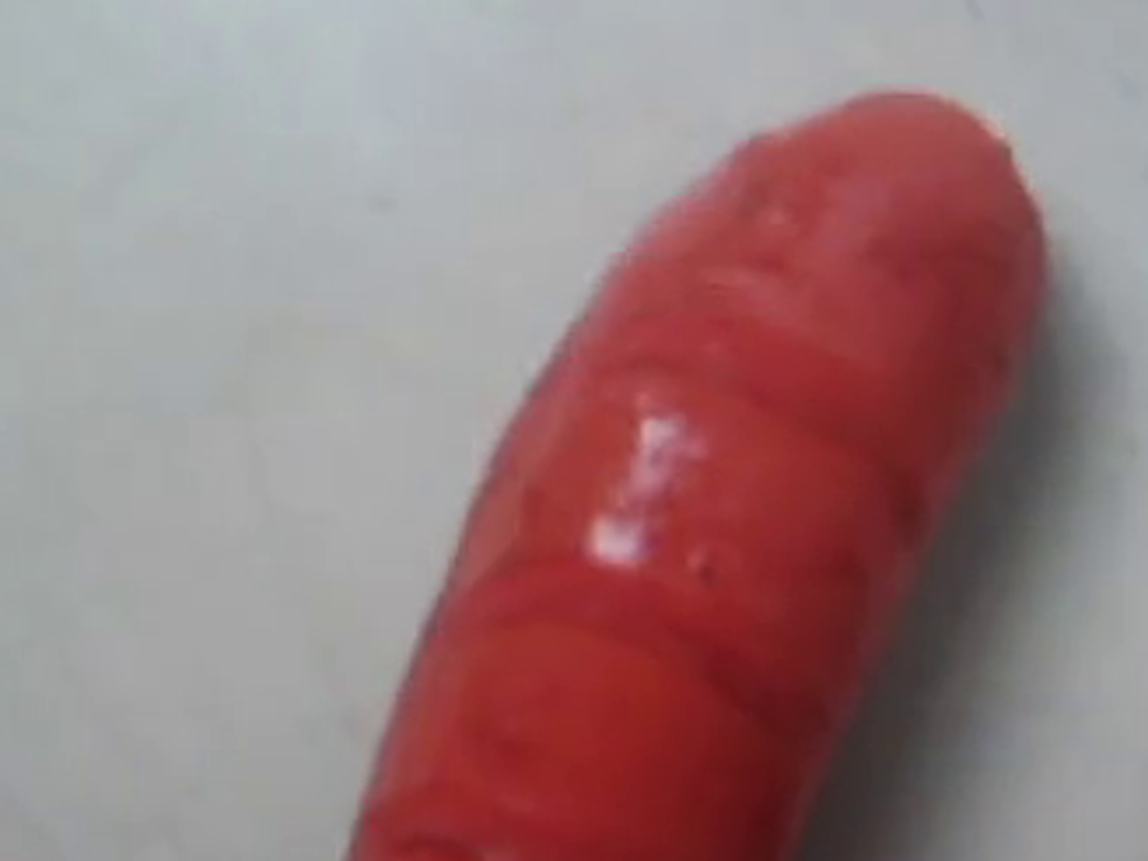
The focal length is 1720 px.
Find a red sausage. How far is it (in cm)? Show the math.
Location: (722, 477)
Opposite edges: (414, 667), (800, 815)
Size in the image = √((800 - 414)² + (815 - 667)²) = 413 px
Actual size ≈ 2.6 cm
Distance = focal length · actual size / size in the image = 1720 · 2.6 / 413 = 10.8 cm
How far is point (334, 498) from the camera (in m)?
0.135
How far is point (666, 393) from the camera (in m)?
0.103
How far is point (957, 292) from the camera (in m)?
0.108
